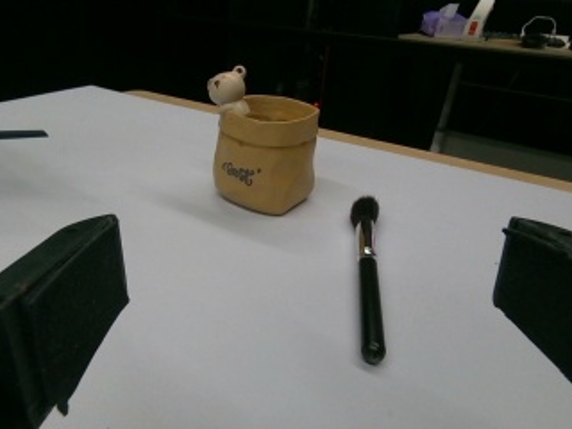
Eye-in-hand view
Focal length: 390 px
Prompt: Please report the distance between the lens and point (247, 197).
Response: ~30.5 cm

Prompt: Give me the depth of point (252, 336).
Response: ~20.1 cm

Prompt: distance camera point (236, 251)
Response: ~26.8 cm

